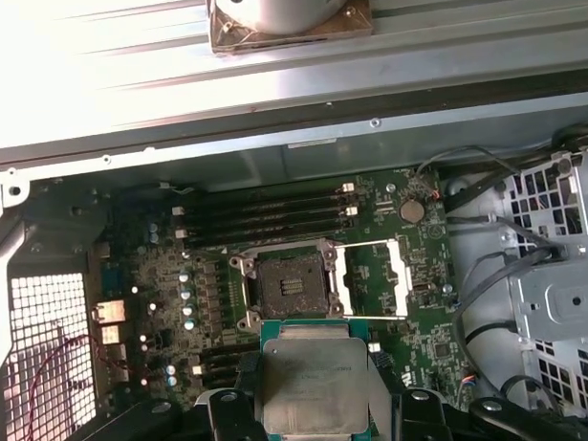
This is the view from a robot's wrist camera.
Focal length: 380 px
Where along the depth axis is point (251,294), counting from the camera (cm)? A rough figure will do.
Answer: 33 cm
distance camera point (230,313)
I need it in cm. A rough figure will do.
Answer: 33 cm
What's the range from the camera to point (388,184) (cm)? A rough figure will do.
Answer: 34 cm
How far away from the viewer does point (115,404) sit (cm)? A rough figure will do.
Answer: 31 cm
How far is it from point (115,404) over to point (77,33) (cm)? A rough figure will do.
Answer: 36 cm
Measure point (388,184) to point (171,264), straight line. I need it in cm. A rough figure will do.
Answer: 21 cm
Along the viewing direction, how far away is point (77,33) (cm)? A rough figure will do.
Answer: 38 cm
